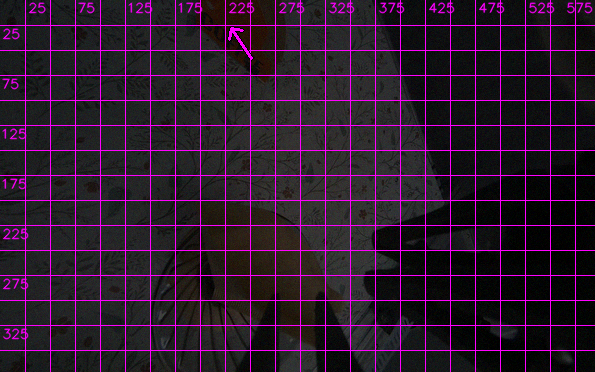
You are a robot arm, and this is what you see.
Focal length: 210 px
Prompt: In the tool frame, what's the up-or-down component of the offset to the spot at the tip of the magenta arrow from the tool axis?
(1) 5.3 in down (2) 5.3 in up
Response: 2

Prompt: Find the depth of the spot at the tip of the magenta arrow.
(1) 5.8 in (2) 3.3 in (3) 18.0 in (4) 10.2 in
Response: 4

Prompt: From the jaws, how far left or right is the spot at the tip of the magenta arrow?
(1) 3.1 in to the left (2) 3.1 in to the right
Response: 1

